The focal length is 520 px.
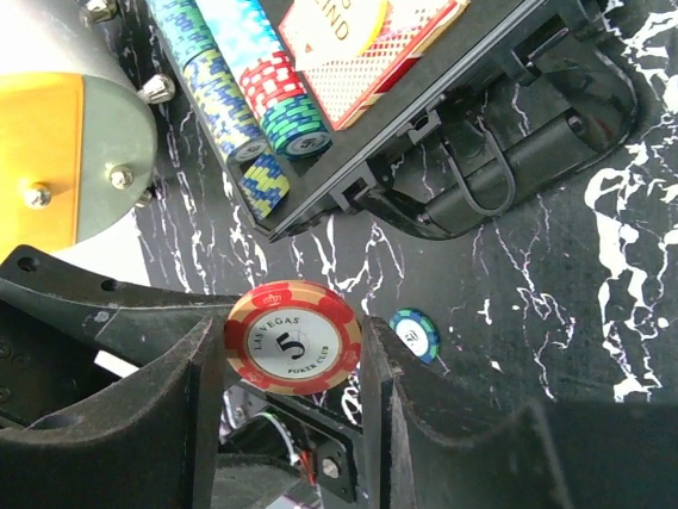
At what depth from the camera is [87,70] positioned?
0.407 meters

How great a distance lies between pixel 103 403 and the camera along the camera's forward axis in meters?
0.081

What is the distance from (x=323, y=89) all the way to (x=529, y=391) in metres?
0.204

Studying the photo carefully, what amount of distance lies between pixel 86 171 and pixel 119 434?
1.516 feet

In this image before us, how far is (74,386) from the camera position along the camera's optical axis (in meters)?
0.189

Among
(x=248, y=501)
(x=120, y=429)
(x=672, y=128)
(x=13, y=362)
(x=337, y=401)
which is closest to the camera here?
(x=120, y=429)

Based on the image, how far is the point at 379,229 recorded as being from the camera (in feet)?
1.141

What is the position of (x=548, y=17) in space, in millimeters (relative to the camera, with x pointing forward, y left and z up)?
(188, -75, 85)

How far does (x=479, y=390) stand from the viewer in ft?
1.070

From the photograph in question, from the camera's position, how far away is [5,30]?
38.8cm

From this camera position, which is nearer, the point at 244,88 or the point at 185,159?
the point at 244,88

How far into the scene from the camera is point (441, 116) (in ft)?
0.774

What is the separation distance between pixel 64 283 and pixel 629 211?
23.9 cm

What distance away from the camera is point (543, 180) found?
0.240 metres

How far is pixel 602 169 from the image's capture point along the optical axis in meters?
0.237

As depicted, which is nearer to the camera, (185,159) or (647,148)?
(647,148)

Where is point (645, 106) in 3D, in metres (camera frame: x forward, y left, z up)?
(0.218, -0.127, 0.061)

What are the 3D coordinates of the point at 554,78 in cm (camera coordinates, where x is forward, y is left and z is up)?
(20.4, -8.4, 6.8)

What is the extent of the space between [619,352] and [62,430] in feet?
0.849

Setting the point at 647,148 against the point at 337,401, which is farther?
the point at 337,401

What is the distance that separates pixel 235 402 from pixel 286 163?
364mm

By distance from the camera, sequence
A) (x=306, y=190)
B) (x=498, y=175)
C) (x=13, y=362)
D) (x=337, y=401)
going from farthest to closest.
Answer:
(x=337, y=401) > (x=306, y=190) > (x=498, y=175) > (x=13, y=362)

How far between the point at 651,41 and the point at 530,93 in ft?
0.173
